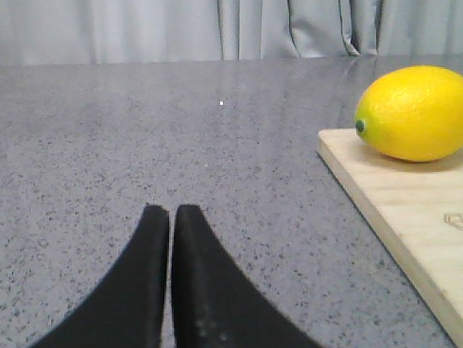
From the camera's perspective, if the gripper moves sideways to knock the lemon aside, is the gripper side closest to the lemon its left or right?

Right

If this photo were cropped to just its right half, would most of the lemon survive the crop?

Yes

